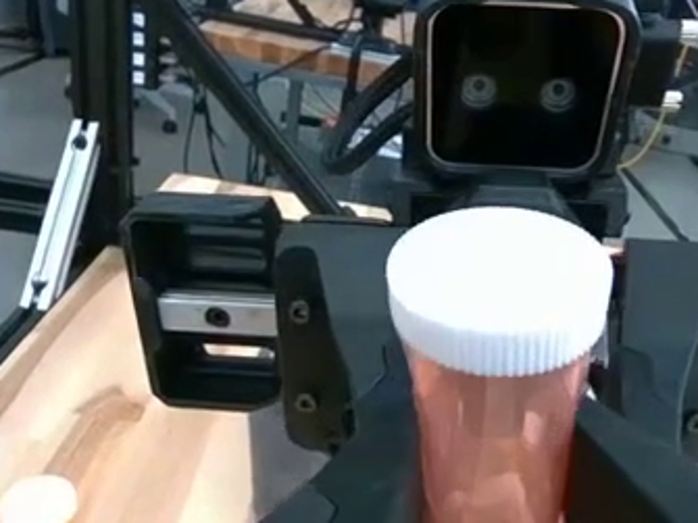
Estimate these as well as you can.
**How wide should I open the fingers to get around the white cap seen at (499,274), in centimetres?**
2.5

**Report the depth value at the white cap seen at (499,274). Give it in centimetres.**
8.0

